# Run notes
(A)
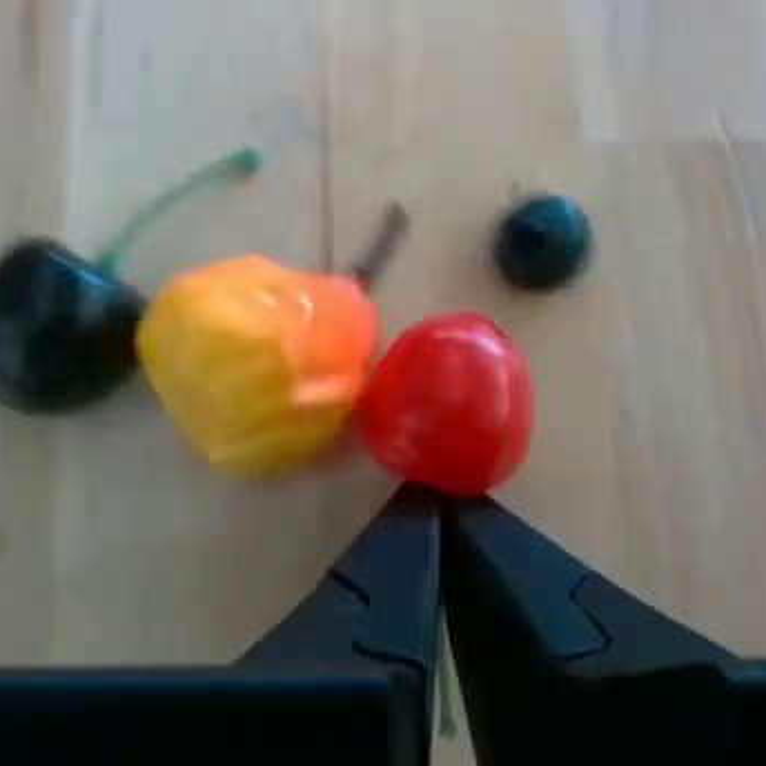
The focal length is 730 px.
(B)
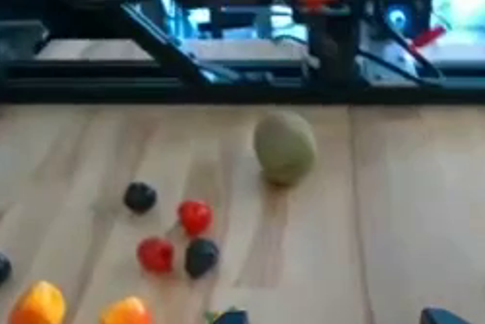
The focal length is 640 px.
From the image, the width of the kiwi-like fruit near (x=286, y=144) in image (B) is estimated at five centimetres.
